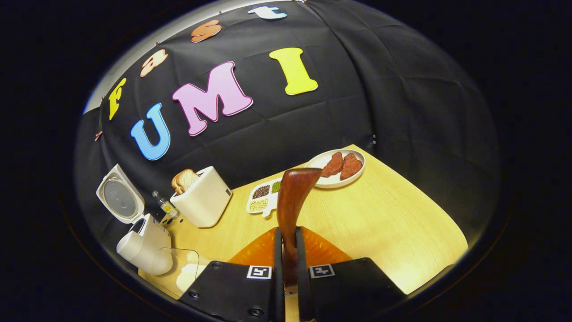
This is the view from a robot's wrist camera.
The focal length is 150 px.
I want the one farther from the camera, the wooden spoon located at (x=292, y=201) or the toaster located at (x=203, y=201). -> The toaster.
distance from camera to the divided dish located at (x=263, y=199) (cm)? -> 42.3 cm.
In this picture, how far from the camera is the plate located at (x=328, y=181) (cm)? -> 37.8 cm.
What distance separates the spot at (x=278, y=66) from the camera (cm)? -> 49.3 cm.
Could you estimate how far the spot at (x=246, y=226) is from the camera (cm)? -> 35.2 cm.
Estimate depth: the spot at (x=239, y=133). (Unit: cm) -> 59.6 cm.
